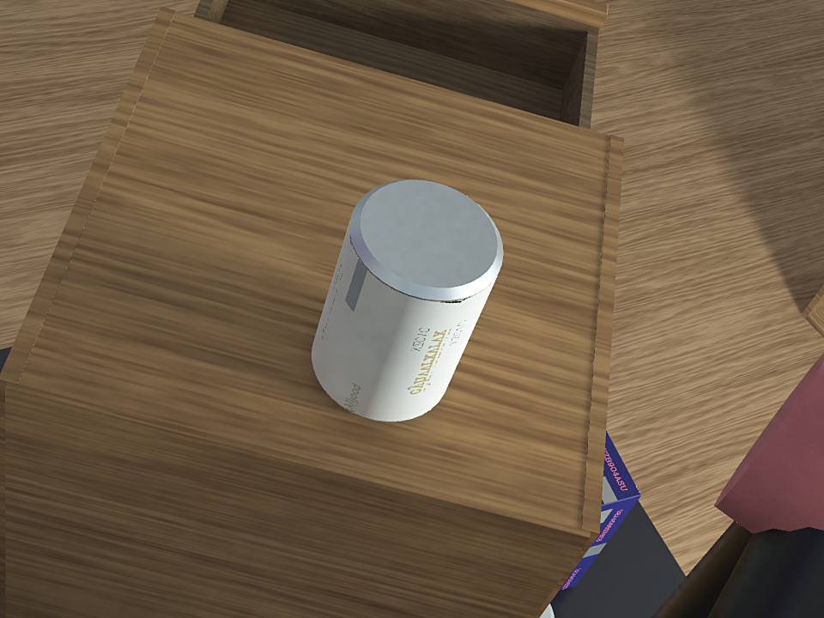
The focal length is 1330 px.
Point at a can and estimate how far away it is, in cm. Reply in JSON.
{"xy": [404, 299], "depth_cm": 59.9}
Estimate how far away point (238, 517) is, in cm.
70.2
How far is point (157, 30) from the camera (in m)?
0.82
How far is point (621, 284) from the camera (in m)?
2.45
